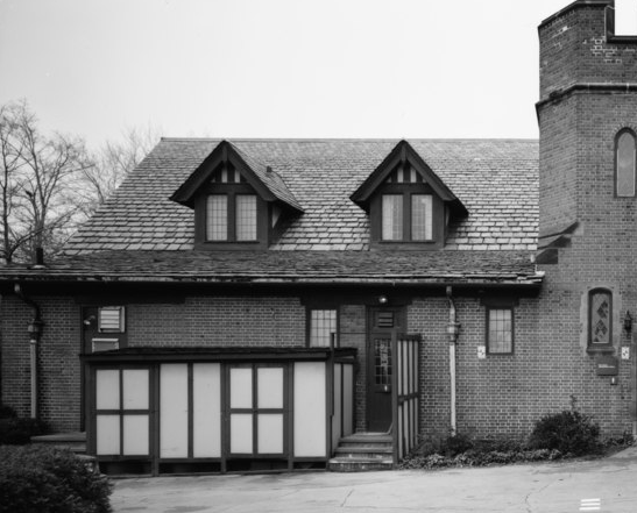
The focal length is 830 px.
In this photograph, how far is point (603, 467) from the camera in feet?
31.6

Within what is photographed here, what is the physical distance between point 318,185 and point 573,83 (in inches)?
159

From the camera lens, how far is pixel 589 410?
10.0 metres

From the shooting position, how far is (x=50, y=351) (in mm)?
10494

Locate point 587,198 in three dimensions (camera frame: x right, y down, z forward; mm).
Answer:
(3299, -713, 10062)

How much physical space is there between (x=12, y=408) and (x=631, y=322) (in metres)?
7.41

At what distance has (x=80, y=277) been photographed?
34.0 ft

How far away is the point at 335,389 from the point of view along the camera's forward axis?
38.4ft

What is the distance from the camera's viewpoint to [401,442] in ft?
36.7

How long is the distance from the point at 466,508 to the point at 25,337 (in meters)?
5.71

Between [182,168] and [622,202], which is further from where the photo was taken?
[182,168]

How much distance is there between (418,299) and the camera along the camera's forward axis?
11214mm

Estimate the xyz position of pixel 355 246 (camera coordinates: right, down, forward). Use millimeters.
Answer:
(508, -143, 11258)

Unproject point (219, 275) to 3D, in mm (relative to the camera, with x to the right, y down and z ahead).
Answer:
(-1278, 239, 10750)

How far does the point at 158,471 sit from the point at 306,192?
4337 mm

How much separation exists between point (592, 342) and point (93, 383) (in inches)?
247

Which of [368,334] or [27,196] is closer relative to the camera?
[27,196]

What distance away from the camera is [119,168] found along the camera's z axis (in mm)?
10721

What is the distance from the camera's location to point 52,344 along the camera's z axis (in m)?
10.5

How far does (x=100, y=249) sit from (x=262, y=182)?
2387mm
